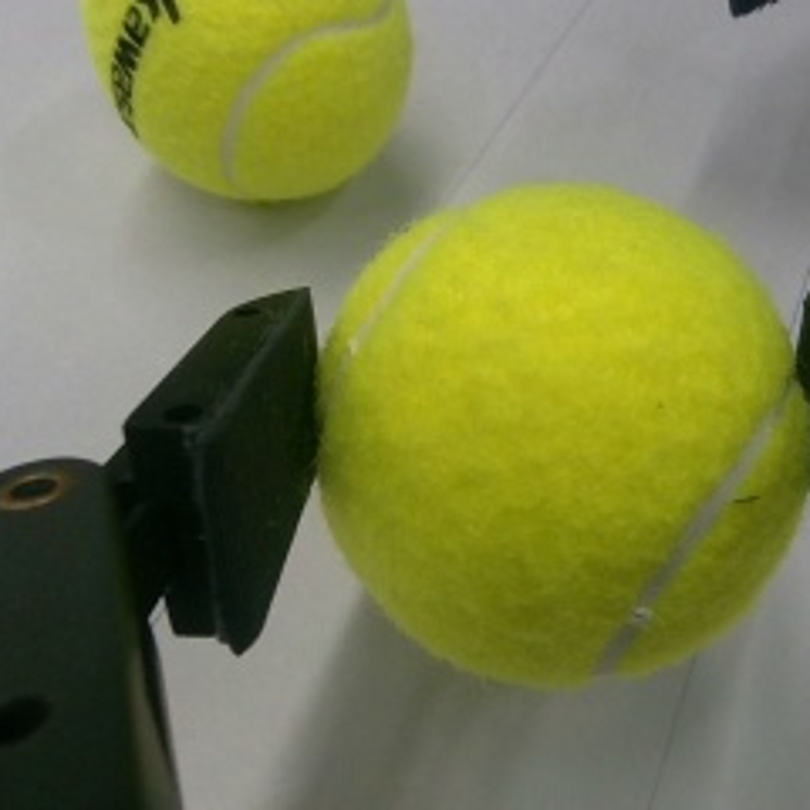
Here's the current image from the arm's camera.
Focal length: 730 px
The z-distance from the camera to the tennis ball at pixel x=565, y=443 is 0.085 meters.
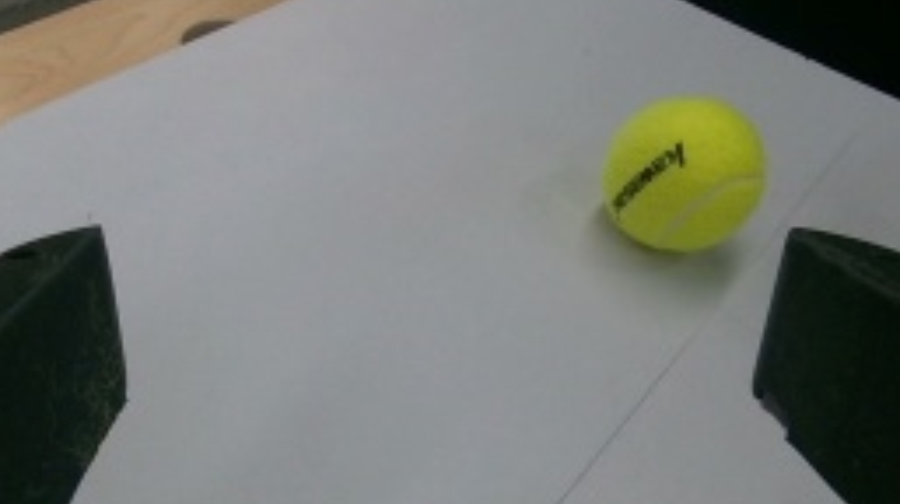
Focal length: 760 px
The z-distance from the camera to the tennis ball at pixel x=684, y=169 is 0.302 meters.
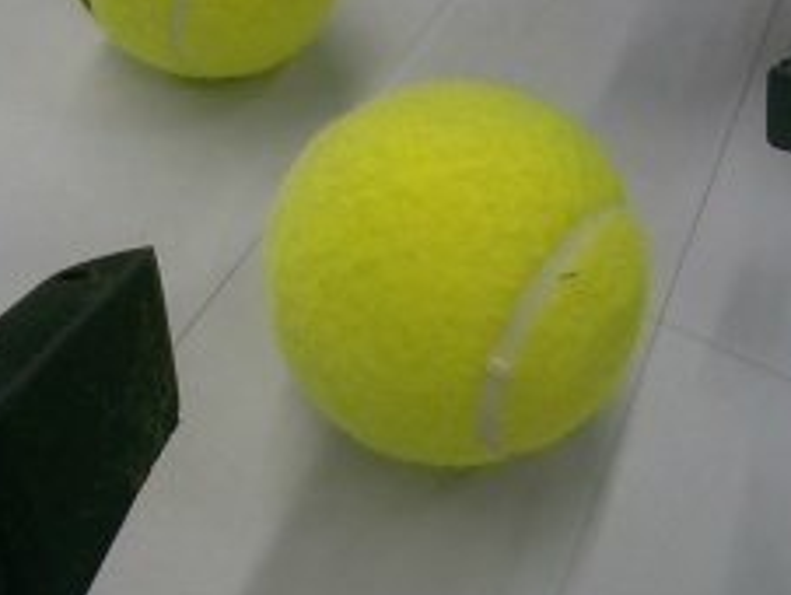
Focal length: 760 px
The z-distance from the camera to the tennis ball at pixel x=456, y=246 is 0.106 meters.
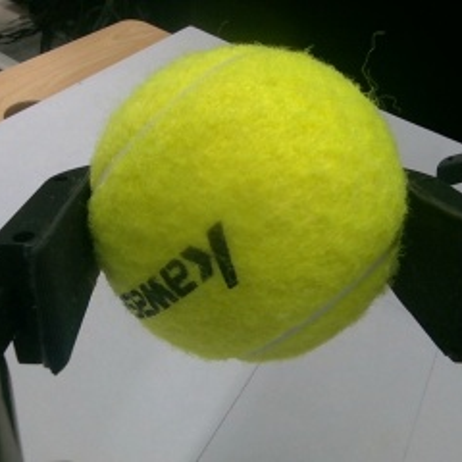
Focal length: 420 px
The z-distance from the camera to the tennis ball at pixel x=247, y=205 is 0.075 meters.
